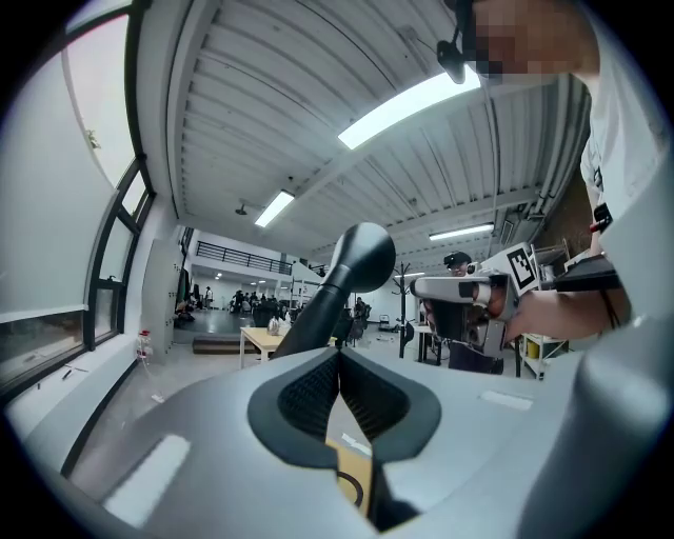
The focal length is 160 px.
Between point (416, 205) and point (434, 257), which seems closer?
point (416, 205)

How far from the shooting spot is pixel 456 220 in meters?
2.623

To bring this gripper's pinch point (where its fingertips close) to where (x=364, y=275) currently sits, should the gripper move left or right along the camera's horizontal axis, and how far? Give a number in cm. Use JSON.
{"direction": "right", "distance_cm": 3.9}

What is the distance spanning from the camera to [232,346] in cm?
282.4

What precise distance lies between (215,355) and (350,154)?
392.1cm

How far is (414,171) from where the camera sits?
1.769 metres

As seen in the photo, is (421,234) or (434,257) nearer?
(421,234)

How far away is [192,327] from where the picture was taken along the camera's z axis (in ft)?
9.699

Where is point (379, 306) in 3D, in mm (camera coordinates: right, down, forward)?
(1619, 1441, 5643)

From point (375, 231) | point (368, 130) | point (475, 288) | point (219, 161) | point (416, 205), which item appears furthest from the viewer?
point (416, 205)

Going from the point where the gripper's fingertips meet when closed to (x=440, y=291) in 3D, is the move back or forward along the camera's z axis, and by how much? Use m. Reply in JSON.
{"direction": "forward", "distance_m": 0.081}

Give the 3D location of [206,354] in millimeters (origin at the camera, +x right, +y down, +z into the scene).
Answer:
(-2459, 1658, 2321)

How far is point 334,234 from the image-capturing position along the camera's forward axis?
150.95 inches

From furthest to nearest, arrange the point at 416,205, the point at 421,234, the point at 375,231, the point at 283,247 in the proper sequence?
the point at 283,247 → the point at 421,234 → the point at 416,205 → the point at 375,231

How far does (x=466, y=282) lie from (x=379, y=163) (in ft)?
6.847

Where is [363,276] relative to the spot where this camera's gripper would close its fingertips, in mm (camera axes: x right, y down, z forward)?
(38, -40, 144)

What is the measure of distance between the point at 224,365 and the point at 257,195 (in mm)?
2949

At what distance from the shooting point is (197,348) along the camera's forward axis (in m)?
2.256

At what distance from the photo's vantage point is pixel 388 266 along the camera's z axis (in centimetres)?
28.6

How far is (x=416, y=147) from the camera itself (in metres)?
1.427

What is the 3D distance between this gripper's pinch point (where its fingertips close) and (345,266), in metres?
0.141

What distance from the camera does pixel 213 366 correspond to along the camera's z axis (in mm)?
1923

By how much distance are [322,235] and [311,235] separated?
0.292 m

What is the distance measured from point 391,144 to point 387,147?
0.063 metres

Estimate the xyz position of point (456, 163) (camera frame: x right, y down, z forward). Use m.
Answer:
(1.510, -1.305, 1.487)

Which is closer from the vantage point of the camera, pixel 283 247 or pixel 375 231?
pixel 375 231

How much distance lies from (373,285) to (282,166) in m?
2.246
